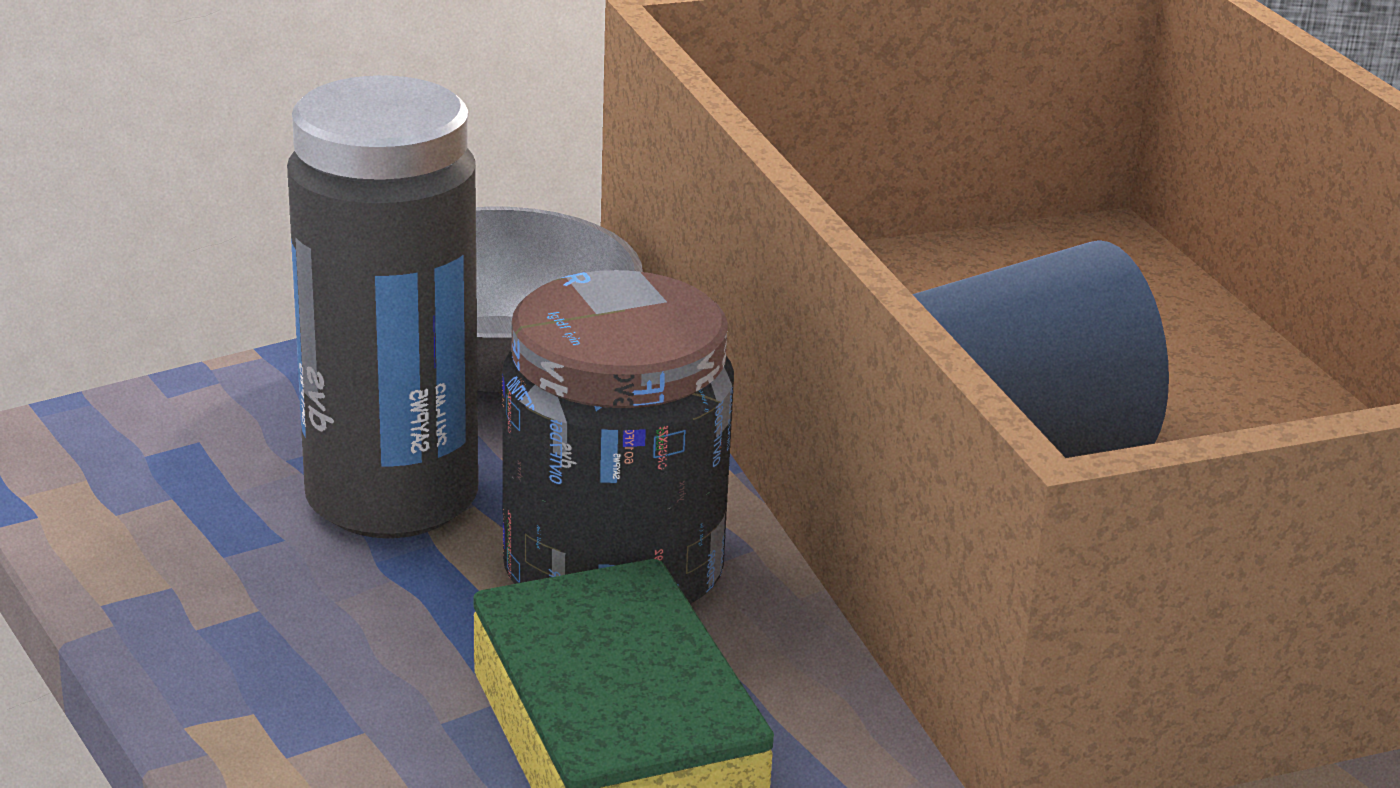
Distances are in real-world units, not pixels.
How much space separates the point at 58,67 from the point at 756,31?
0.439 metres

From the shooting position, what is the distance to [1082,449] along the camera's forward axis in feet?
2.631

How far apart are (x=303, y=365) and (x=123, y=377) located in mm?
560

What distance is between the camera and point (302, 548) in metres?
0.775

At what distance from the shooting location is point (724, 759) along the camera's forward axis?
2.114 ft

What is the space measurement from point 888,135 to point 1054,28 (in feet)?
0.278

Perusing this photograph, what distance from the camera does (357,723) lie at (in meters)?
0.694

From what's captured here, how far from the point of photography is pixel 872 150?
97.4cm

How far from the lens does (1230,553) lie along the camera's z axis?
2.091ft

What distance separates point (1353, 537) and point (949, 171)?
376 millimetres

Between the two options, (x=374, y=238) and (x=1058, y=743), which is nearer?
(x=1058, y=743)

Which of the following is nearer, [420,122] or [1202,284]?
[420,122]

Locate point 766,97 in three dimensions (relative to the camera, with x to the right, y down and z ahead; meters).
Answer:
(0.028, -0.123, 0.943)

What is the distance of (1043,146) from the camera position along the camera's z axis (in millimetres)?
1003

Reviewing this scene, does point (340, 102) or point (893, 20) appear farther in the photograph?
point (893, 20)

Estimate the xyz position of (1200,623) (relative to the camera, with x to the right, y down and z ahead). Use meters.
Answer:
(0.142, 0.065, 0.647)

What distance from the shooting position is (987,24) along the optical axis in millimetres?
963
